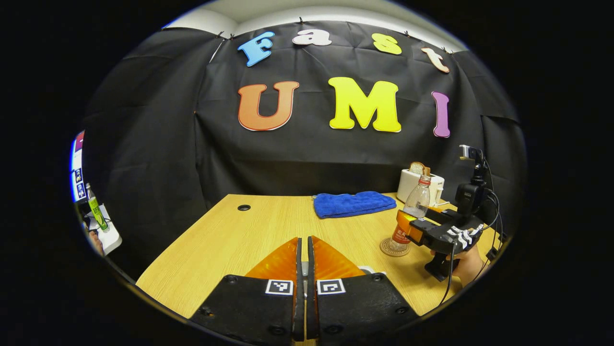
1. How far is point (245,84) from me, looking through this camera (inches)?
24.3 in
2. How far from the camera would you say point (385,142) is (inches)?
23.9 in
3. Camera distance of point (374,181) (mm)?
660 mm
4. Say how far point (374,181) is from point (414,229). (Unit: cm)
46.5 cm
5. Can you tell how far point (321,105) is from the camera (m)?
0.614 m
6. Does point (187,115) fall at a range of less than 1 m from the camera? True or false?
True
